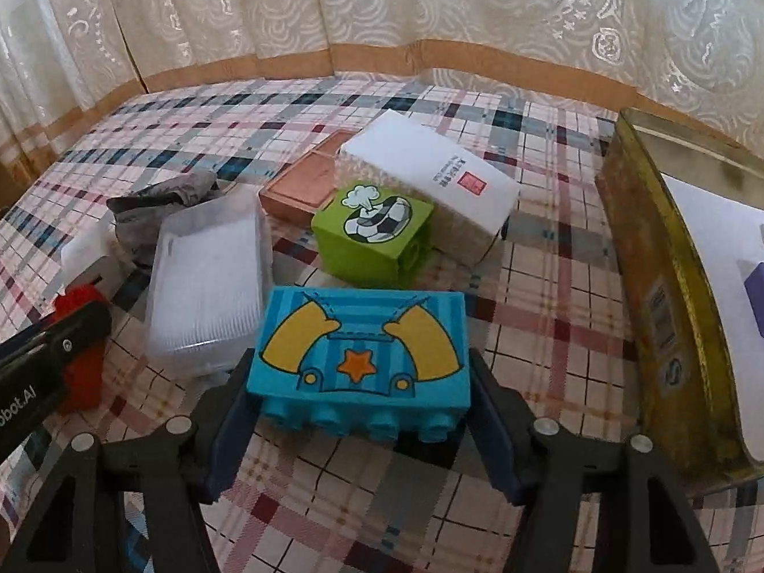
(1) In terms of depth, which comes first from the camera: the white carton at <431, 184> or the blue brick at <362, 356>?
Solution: The blue brick sits closer.
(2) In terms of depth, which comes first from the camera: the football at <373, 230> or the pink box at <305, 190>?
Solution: The football sits closer.
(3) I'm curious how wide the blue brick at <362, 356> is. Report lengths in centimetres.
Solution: Maybe 4.4 cm.
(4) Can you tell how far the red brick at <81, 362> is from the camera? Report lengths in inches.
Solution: Roughly 4.6 in from the viewpoint.
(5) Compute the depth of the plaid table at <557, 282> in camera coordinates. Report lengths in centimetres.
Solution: Around 14.2 cm.
